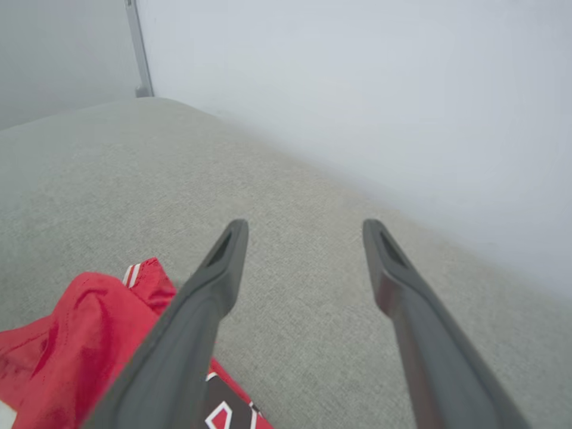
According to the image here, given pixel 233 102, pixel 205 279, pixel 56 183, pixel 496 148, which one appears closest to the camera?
pixel 205 279

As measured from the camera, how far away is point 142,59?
988 mm

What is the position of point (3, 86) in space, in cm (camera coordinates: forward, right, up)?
(76.4, -74.1, 33.6)

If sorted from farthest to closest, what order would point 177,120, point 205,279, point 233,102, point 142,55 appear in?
1. point 142,55
2. point 233,102
3. point 177,120
4. point 205,279

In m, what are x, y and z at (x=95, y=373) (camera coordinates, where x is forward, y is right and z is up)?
(0.199, -0.128, -0.106)

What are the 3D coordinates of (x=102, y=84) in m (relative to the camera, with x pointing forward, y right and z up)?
(0.943, -0.583, 0.416)

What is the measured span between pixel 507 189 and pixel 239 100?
0.64 meters

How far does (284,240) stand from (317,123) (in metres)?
0.39

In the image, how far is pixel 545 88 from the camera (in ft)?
1.19

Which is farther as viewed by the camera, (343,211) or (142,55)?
(142,55)

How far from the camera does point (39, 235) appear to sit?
0.32m

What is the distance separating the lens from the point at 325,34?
1.765 feet

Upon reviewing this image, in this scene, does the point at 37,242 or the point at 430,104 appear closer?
the point at 37,242

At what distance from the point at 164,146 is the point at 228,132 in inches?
5.05

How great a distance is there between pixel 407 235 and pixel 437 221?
0.23m

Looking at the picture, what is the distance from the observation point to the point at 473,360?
59 millimetres

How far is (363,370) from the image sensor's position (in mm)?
230

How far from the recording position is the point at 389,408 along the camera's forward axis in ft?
0.69

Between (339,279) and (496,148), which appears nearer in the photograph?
(339,279)

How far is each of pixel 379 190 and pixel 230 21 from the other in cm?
52.2

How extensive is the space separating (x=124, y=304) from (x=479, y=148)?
0.52m

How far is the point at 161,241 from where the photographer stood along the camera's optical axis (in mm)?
317

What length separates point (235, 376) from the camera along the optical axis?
0.22 m
